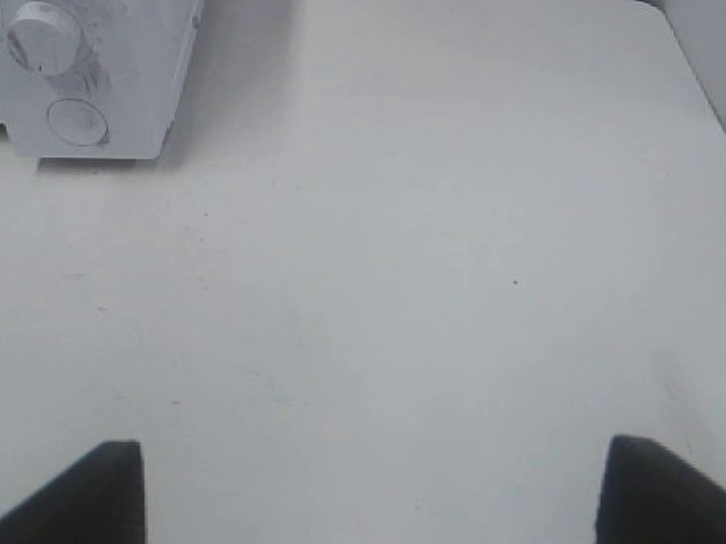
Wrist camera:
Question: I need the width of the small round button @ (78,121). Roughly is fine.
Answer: 4 cm

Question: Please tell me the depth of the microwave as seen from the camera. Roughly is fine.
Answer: 44 cm

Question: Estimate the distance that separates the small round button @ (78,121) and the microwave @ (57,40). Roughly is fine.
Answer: 7 cm

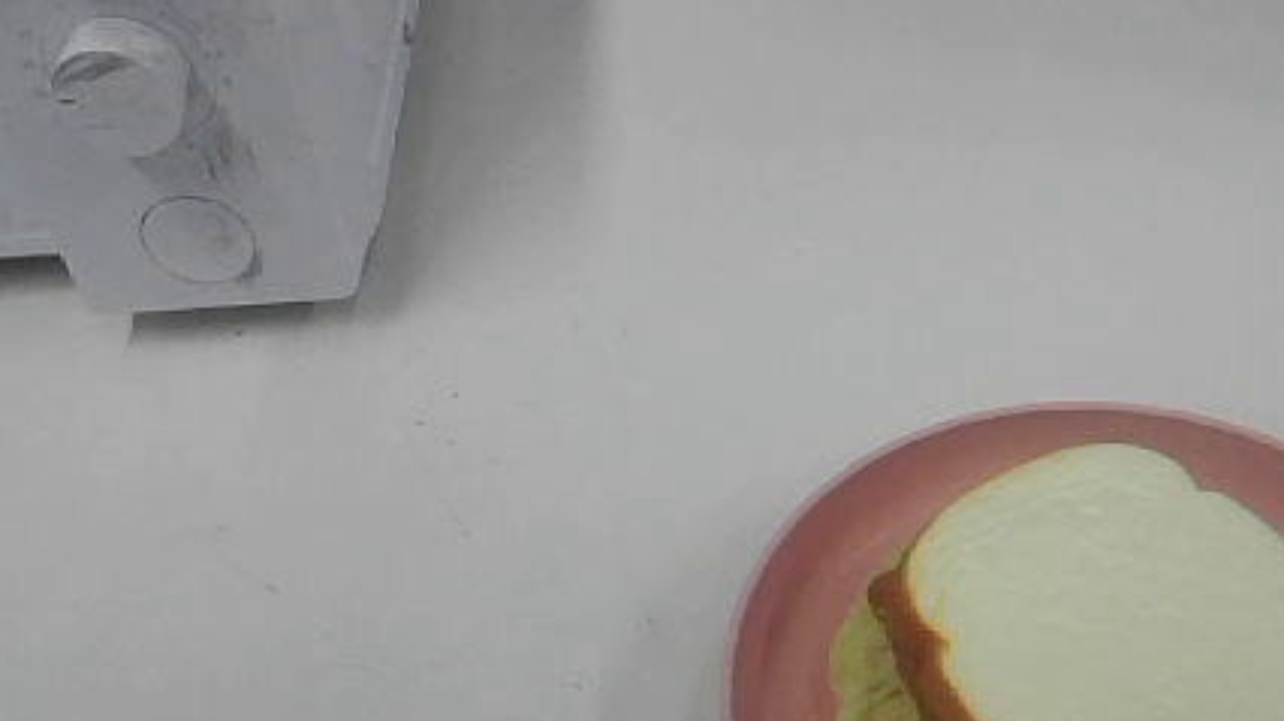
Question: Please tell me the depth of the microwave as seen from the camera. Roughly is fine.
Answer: 43 cm

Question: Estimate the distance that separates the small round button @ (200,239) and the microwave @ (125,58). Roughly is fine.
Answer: 8 cm

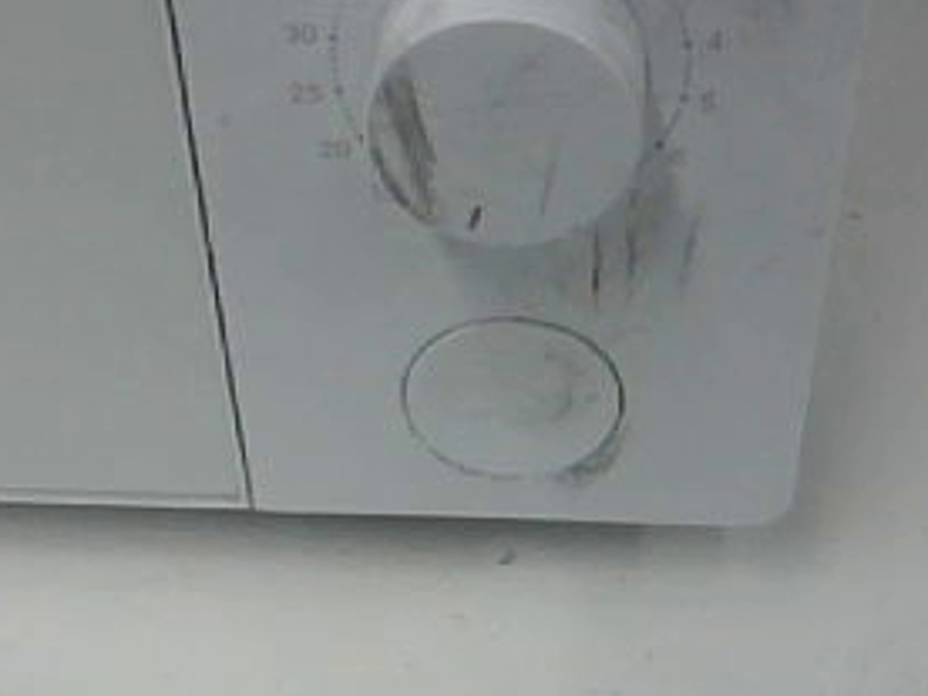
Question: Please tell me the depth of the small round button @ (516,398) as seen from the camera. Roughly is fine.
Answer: 27 cm

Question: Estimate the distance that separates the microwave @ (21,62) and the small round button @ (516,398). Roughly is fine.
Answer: 9 cm

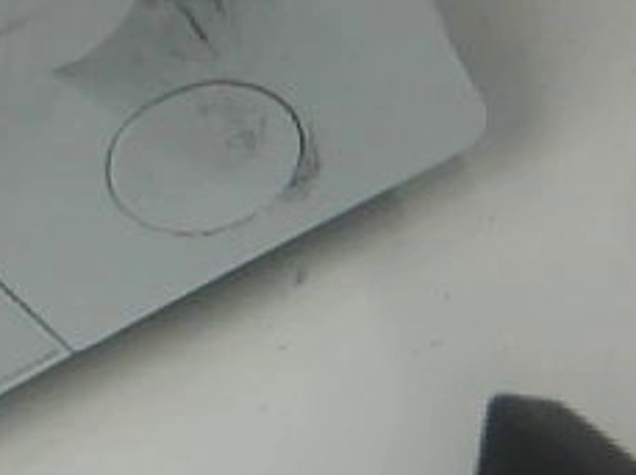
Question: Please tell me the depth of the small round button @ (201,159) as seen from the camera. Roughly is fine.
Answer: 24 cm

